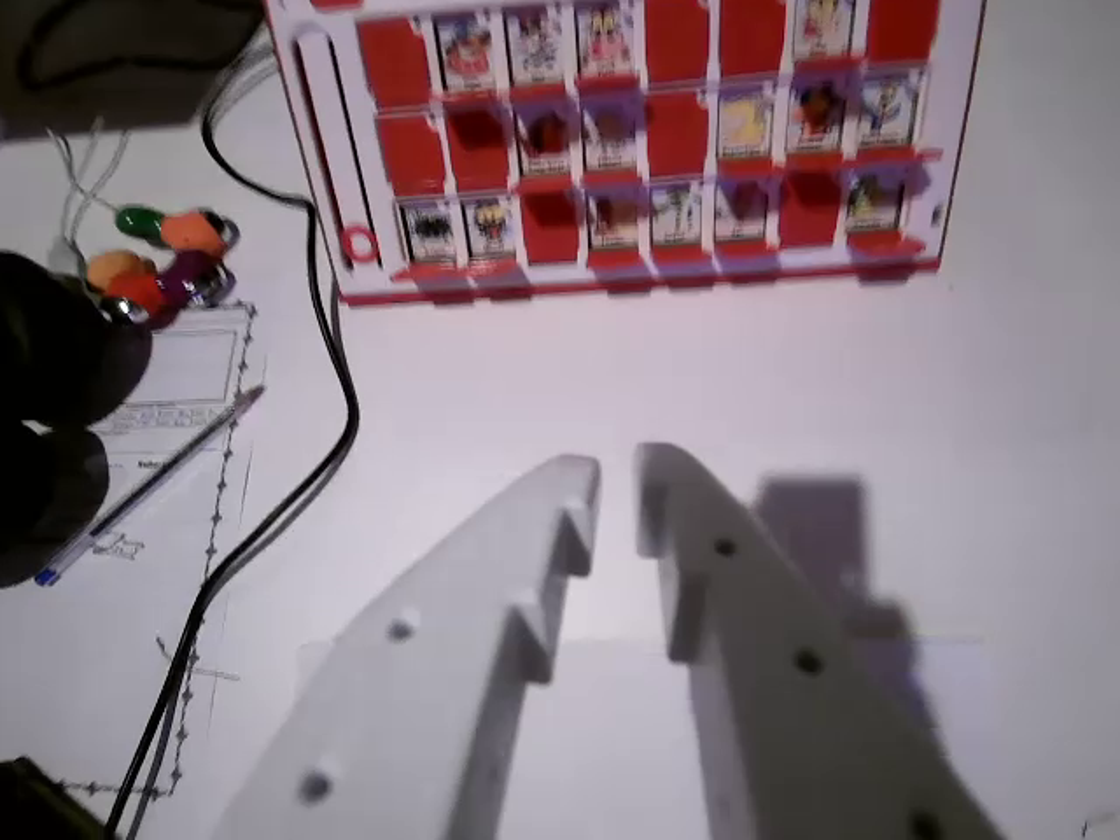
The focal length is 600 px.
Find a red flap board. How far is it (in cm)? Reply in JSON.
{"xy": [394, 53], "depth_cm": 27.4}
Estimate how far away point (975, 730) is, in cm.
24.4
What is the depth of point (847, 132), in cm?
27.9
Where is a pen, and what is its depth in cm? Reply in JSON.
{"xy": [79, 543], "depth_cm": 30.7}
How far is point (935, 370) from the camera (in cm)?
29.2
